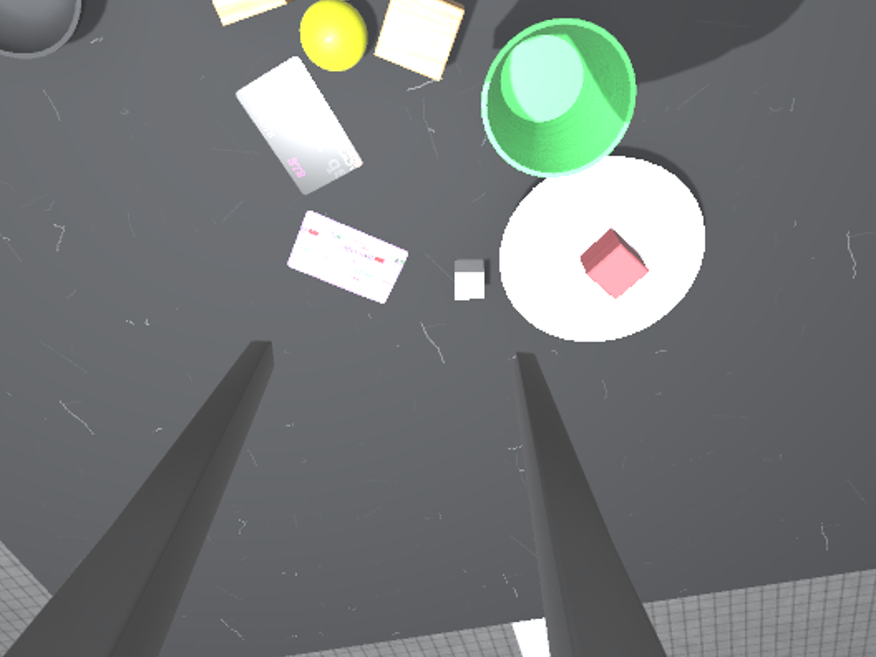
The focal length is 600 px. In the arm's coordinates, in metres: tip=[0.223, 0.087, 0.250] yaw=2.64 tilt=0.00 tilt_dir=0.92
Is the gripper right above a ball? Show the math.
Ball: pixel (334, 34)
Spot straight below the gripper: (429, 104)
Gap right in the picture ≈ -0.058 m
Gap up in the picture ≈ 0.048 m
Picture right, in the arm's axes = (cos(yaw), sin(yaw)) = (cos(2.64), sin(2.64)) = (-0.877, 0.481)
Picture up, in the arm's axes = (-sin(yaw), cos(yaw)) = (-0.481, -0.877)
Move = gap right × picture right + gap up × picture up = -0.058 × (-0.877, 0.481) + 0.048 × (-0.481, -0.877) = (0.028, -0.070) m
New position = tip + move = (0.223, 0.087) + (0.028, -0.070) = (0.251, 0.017) m
Length of the move = √(0.028² + (-0.070)²) = 0.075 m
Lined up (within 0.02 m)? 0.075 ≥ 0.02, so no
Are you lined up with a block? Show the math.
Block: pixel (418, 29)
Spot straight below the gripper: (429, 104)
Gap right in the picture ≈ -0.007 m
Gap up in the picture ≈ 0.053 m
Picture right, in the arm's axes = (cos(yaw), sin(yaw)) = (cos(2.64), sin(2.64)) = (-0.877, 0.481)
Picture up, in the arm's axes = (-sin(yaw), cos(yaw)) = (-0.481, -0.877)
Move = gap right × picture right + gap up × picture up = -0.007 × (-0.877, 0.481) + 0.053 × (-0.481, -0.877) = (-0.019, -0.050) m
New position = tip + move = (0.223, 0.087) + (-0.019, -0.050) = (0.204, 0.037) m
Length of the move = √((-0.019)² + (-0.050)²) = 0.053 m
Lined up (within 0.02 m)? 0.053 ≥ 0.02, so no
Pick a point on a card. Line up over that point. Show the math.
Card: pixel (299, 125)
Spot straight below the gripper: (429, 104)
Gap right in the picture ≈ -0.093 m
Gap up in the picture ≈ -0.019 m
Picture right, in the arm's axes = (cos(yaw), sin(yaw)) = (cos(2.64), sin(2.64)) = (-0.877, 0.481)
Picture up, in the arm's axes = (-sin(yaw), cos(yaw)) = (-0.481, -0.877)
Move = gap right × picture right + gap up × picture up = -0.093 × (-0.877, 0.481) + (-0.019) × (-0.481, -0.877) = (0.091, -0.028) m
New position = tip + move = (0.223, 0.087) + (0.091, -0.028) = (0.314, 0.059) m
Length of the move = √(0.091² + (-0.028)²) = 0.095 m
Lined up before the move (within 0.02 m)? 0.095 ≥ 0.02, so no
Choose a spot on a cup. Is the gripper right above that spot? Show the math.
Cup: pixel (558, 98)
Spot straight below the gripper: (429, 104)
Gap right in the picture ≈ 0.090 m
Gap up in the picture ≈ 0.010 m
Picture right, in the arm's axes = (cos(yaw), sin(yaw)) = (cos(2.64), sin(2.64)) = (-0.877, 0.481)
Picture up, in the arm's axes = (-sin(yaw), cos(yaw)) = (-0.481, -0.877)
Move = gap right × picture right + gap up × picture up = 0.090 × (-0.877, 0.481) + 0.010 × (-0.481, -0.877) = (-0.084, 0.035) m
New position = tip + move = (0.223, 0.087) + (-0.084, 0.035) = (0.139, 0.122) m
Length of the move = √((-0.084)² + 0.035²) = 0.091 m
Lined up (within 0.02 m)? 0.091 ≥ 0.02, so no
